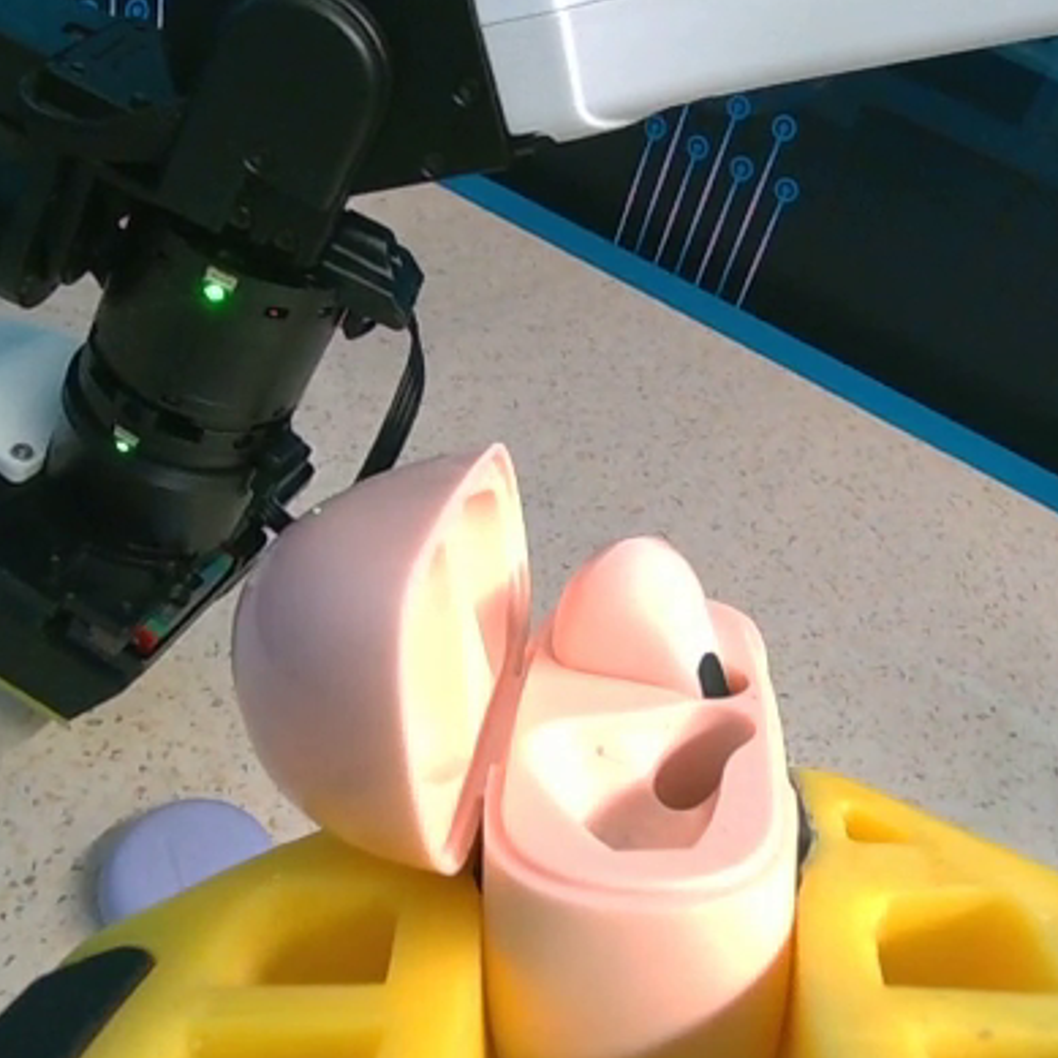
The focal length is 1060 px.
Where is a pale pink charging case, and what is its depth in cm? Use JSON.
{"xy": [629, 803], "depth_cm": 7.4}
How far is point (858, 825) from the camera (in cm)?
8.0
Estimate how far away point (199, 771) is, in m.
0.355
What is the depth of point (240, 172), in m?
0.218
